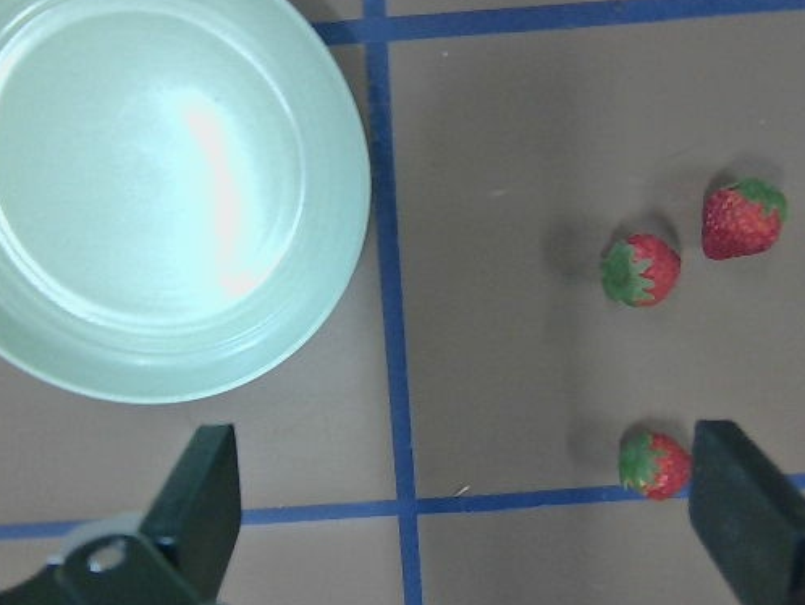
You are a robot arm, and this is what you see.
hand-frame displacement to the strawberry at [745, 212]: 123mm right, 25mm up, 161mm forward
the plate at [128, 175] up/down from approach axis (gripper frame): 39mm up
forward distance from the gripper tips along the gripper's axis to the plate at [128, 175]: 174mm
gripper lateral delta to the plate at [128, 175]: 136mm left
